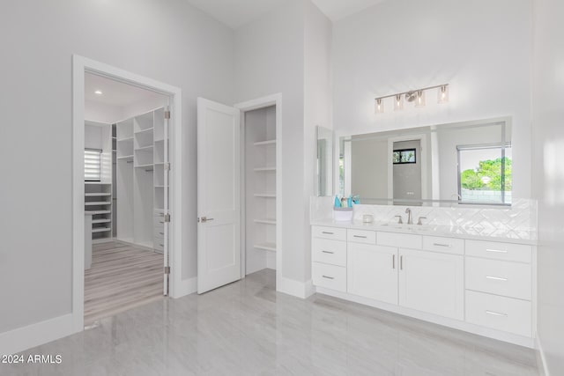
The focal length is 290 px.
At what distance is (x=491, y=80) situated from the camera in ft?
9.05

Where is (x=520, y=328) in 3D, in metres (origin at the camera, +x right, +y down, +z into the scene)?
(1.80, 1.07, 2.20)

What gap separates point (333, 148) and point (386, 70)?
42.5 inches

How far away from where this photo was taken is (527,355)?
2135 mm

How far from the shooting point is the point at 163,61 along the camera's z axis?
3.19 metres

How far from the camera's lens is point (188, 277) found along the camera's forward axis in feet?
11.2

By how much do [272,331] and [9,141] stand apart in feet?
8.33

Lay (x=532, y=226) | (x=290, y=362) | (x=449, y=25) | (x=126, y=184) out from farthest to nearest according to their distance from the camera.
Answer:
(x=126, y=184), (x=449, y=25), (x=532, y=226), (x=290, y=362)

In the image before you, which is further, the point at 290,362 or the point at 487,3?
the point at 487,3

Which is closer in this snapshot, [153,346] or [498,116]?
[153,346]

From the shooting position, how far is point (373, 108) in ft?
11.4

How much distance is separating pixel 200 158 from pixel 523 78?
10.6 feet

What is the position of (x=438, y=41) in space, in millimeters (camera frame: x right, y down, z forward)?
(1638, -1532, 3049)

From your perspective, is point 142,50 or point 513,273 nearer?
point 513,273

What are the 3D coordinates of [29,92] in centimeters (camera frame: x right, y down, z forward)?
(-196, -74, 226)

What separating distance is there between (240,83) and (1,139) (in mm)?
2566

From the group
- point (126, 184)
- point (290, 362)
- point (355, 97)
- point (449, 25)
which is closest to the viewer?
point (290, 362)

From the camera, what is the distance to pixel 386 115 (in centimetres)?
340

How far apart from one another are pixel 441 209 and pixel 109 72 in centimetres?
354

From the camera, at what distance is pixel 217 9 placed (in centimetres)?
355

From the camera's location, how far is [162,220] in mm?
5465

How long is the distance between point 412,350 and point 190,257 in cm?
245

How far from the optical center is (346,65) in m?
3.70
